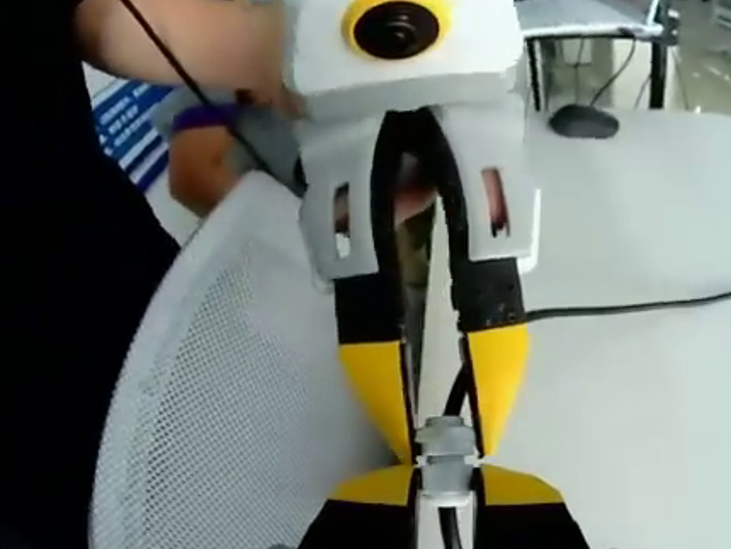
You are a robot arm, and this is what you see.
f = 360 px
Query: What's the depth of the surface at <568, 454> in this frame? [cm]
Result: 19.2cm
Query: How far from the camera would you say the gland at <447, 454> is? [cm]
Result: 10.5cm
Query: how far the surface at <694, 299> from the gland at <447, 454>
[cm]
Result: 27.8cm
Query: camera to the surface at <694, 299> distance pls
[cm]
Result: 21.3cm
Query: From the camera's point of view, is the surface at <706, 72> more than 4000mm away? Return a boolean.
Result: false
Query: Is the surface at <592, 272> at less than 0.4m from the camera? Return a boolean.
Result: true
